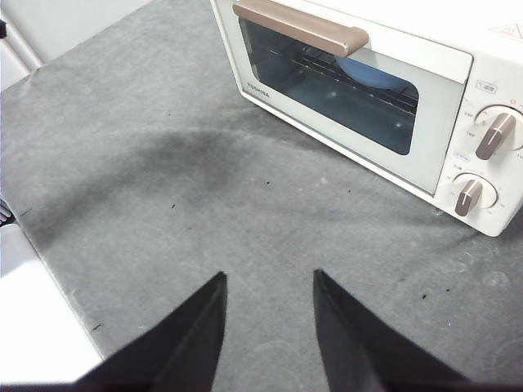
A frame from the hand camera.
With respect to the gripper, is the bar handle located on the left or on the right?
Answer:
right
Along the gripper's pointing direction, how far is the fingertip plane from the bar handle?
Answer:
20 centimetres
